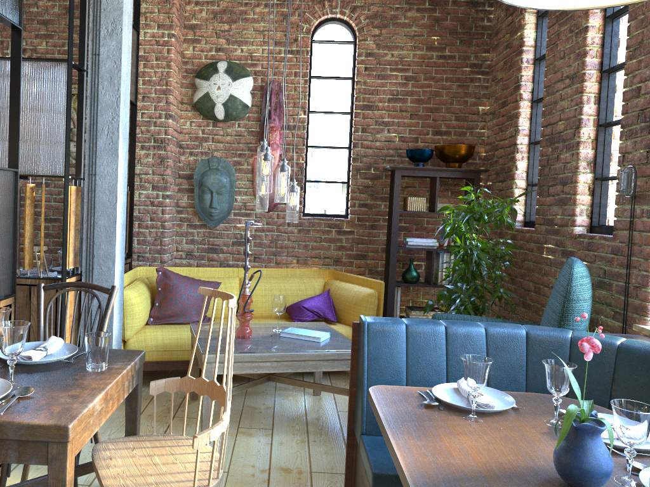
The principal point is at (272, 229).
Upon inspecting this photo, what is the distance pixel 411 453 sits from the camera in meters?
1.49

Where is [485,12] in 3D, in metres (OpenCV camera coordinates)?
(1.84, -1.87, 4.83)

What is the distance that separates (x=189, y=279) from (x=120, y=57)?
170cm

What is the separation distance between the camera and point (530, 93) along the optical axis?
418 centimetres

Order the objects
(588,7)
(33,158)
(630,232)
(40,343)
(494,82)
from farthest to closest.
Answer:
(494,82)
(33,158)
(630,232)
(40,343)
(588,7)

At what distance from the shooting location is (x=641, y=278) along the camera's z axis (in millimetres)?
2636

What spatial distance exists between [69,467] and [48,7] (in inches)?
181

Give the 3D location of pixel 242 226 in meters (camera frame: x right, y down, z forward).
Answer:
(-0.17, -0.02, 3.26)

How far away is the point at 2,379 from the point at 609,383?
221cm

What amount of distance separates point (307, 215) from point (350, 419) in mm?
2654

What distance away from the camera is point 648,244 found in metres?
2.60

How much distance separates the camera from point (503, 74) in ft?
14.8

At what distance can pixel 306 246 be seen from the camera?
496cm

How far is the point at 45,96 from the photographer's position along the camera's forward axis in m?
3.22

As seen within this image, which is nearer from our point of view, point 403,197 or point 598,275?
point 598,275

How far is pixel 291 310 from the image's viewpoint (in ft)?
14.8

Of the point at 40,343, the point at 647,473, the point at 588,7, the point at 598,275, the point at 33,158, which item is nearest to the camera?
the point at 647,473

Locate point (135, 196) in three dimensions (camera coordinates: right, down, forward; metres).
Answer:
(-1.13, -0.27, 4.63)

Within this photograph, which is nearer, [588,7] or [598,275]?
[588,7]

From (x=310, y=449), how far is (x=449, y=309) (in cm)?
140

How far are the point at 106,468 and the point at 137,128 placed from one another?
329cm

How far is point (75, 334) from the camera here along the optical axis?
11.5 ft

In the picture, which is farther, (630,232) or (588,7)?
(630,232)
